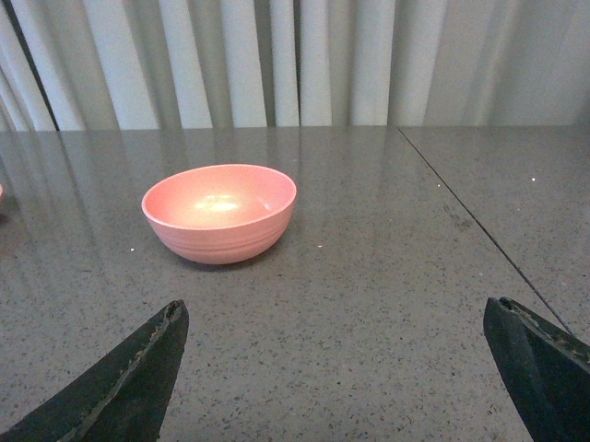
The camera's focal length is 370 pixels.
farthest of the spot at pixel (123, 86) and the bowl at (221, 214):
The spot at pixel (123, 86).
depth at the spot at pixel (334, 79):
68.8 cm.
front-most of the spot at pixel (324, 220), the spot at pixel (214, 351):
The spot at pixel (214, 351).
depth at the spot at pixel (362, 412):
20.7 cm.
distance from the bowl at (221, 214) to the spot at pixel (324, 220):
11.3 cm.
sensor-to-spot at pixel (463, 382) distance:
22.1 cm.
